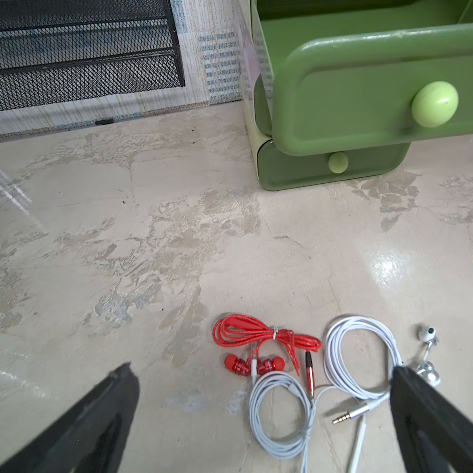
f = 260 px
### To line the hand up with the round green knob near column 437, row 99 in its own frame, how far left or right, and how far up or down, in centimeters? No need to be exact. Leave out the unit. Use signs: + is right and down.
(10, -8)

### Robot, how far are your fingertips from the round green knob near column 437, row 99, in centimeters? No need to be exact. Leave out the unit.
16

